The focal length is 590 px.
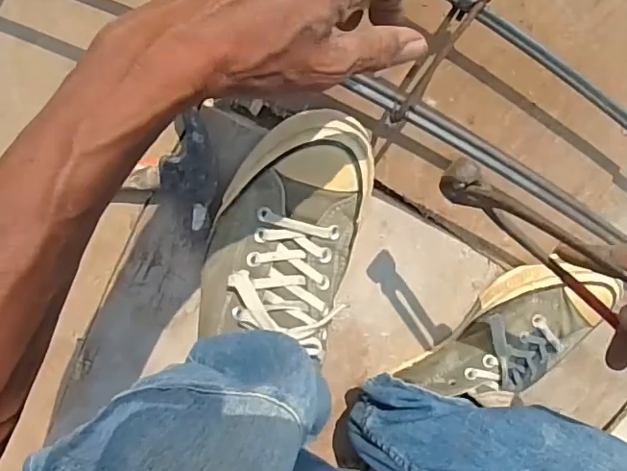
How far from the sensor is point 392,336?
51.5cm

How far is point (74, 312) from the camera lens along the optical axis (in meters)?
0.475

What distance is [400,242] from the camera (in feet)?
1.550

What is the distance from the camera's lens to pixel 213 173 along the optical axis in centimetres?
42.0

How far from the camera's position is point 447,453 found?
0.409 meters

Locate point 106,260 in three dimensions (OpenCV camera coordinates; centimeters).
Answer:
(-16.7, 1.6, 45.7)

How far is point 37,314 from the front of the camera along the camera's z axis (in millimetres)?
229

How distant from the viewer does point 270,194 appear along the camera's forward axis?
1.315ft

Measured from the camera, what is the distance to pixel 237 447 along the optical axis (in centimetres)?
15.2

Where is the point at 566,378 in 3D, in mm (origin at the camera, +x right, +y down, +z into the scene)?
(259, 144, 555)

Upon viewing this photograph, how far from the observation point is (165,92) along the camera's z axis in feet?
0.739

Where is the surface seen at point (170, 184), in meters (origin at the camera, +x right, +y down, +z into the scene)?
(-0.104, -0.039, 0.419)
